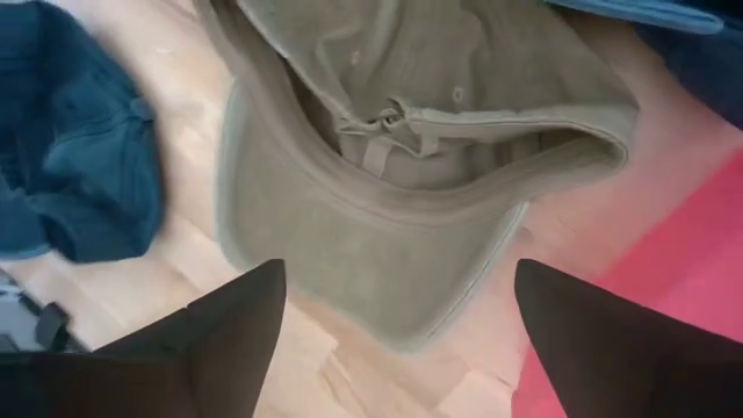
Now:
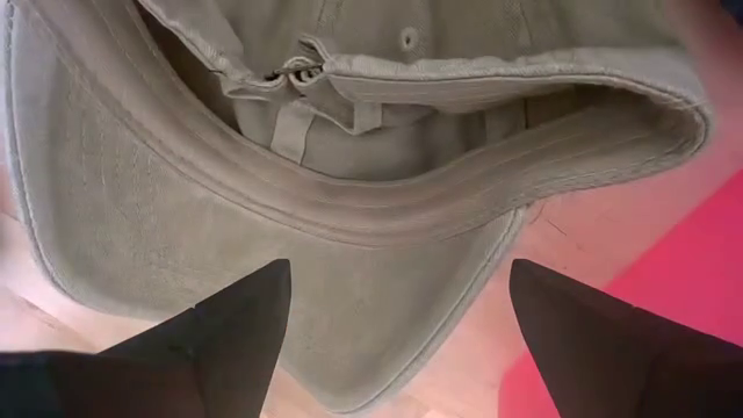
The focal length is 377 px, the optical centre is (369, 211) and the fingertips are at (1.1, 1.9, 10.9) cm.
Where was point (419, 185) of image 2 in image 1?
[463, 190]
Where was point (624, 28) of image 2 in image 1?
[597, 90]
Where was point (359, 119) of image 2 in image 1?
[424, 147]
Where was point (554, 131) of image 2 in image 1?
[552, 154]
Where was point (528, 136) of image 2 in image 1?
[537, 157]
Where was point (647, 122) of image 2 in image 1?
[602, 149]
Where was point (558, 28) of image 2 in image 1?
[555, 90]
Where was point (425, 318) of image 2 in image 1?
[461, 283]
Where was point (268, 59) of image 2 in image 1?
[366, 108]
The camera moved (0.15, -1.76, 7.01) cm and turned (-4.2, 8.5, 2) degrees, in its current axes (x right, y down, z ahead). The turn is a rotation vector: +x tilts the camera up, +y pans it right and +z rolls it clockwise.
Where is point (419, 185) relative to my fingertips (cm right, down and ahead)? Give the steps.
Match in image 1: (463, 190)
Lens distortion: small
Without the rotation = (463, 190) rotated by (4.2, -8.5, -2) degrees = (404, 161)
Shift in y = 161 − 185 = -24 px
Pixels from centre = 161 − 211 = -50 px
Depth = (focal length × move down − pixels from centre × move ahead) / shift = (377 × (-1.76) − (-50) × 7.01) / (-24) = (-663.52 − (-350.5)) / (-24) = -313.02 / (-24) = 13.0 cm
Right of the camera = (x − centre x) × depth / focal length = (419 − 369) × 13.0 / 377 = 1.7 cm
Down from the camera = (y − centre y) × depth / focal length = (185 − 211) × 13.0 / 377 = -0.9 cm
From the fingertips = (right, down, depth) − fingertips = (1.7, -0.9, 13.0) − (1.1, 1.9, 10.9) = (0.6, -2.8, 2.1) cm
Is that point where the fingertips would close? no
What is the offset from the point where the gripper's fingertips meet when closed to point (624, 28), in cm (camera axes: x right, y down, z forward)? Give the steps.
Match in image 1: (597, 90)
Lens distortion: small
Without the rotation = (597, 90) rotated by (4.2, -8.5, -2) degrees = (527, 62)
Shift in x = 527 − 624 = -97 px
Pixels from centre = 527 − 369 = 158 px
Depth = (focal length × move right − pixels from centre × move ahead) / shift = (377 × 0.15 − 158 × 7.01) / (-97) = (56.55 − 1107.58) / (-97) = -1051.03 / (-97) = 10.8 cm
Right of the camera = (x − centre x) × depth / focal length = (624 − 369) × 10.8 / 377 = 7.3 cm
Down from the camera = (y − centre y) × depth / focal length = (28 − 211) × 10.8 / 377 = -5.2 cm
From the fingertips = (right, down, depth) − fingertips = (7.3, -5.2, 10.8) − (1.1, 1.9, 10.9) = (6.2, -7.1, -0.1) cm
Is that point where the fingertips would close? no
